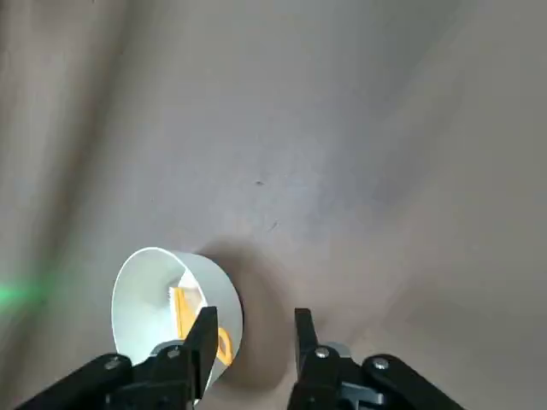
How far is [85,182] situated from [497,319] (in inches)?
16.37

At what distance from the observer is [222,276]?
251 mm

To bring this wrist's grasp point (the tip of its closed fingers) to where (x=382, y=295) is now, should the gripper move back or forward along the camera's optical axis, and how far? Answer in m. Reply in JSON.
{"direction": "forward", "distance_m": 0.042}

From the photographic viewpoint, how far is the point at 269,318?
242 millimetres

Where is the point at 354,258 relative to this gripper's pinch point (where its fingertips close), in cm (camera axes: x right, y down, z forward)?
(5.8, -2.2, 5.2)

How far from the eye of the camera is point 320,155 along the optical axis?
0.22 m

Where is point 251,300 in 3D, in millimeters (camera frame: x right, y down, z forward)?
(-17, 71, 251)

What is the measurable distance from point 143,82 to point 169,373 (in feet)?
1.01

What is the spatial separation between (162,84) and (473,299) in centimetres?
30.2

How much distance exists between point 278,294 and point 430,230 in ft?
0.37

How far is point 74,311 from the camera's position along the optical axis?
40.4 centimetres

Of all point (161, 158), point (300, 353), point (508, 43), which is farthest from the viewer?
point (161, 158)

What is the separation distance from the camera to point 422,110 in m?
0.18

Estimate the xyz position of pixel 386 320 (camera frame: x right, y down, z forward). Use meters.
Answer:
(0.066, 0.068, 0.196)

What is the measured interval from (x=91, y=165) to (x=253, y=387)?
302 mm

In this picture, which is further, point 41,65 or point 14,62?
point 14,62

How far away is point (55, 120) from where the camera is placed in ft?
1.43

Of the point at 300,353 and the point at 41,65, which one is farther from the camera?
the point at 41,65

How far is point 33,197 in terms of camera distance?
0.47 meters

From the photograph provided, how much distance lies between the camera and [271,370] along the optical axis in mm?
241

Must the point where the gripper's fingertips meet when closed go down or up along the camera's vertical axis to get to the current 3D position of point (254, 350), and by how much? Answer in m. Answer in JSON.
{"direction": "down", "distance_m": 0.055}

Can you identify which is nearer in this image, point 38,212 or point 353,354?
point 353,354

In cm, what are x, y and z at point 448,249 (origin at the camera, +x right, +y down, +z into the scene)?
(9.4, 2.3, 17.8)

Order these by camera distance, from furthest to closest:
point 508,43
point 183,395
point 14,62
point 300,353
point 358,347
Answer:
1. point 14,62
2. point 358,347
3. point 508,43
4. point 300,353
5. point 183,395

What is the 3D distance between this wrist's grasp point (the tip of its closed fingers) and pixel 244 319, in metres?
0.10

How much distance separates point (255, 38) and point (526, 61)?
17.5 centimetres

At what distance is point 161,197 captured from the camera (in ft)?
1.02
